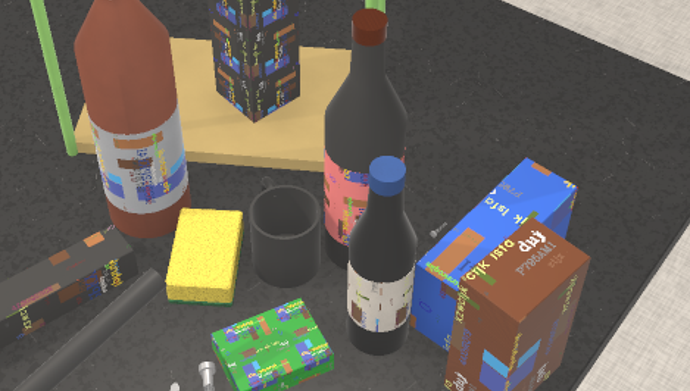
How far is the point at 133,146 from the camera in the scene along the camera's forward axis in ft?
3.424

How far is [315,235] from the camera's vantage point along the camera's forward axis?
3.523 ft

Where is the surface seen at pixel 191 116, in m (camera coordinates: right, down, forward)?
(-0.175, -0.090, 1.245)

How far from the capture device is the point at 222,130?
1.232 m

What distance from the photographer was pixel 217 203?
1.182 metres

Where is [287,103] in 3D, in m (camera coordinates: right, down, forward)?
(-0.066, -0.106, 1.262)

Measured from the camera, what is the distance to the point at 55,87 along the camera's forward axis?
114.5 cm

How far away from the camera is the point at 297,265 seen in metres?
1.085

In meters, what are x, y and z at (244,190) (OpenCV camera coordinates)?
(-0.109, -0.006, 1.195)

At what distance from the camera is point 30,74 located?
131.3cm

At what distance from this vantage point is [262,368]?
101.5cm

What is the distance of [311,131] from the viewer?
1233 millimetres
